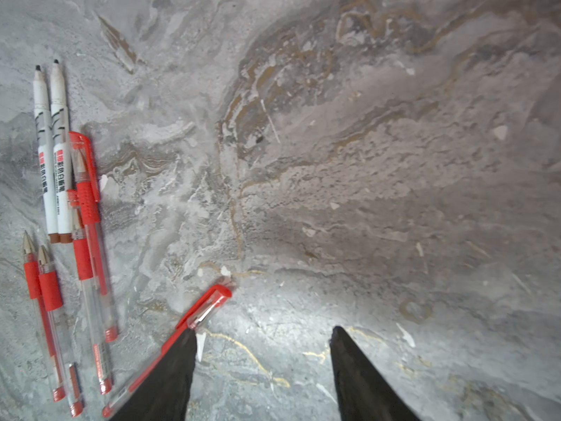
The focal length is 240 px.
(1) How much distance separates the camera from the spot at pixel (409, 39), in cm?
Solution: Approx. 11.9 cm
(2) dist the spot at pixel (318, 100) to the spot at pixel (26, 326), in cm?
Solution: Approx. 31.3 cm
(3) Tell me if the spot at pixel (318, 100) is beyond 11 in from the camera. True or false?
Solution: False
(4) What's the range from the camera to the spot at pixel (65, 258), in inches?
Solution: Approx. 7.4 in
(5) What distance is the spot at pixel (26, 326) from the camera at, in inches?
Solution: Approx. 8.1 in
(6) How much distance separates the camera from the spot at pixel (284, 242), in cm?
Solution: Approx. 14.0 cm
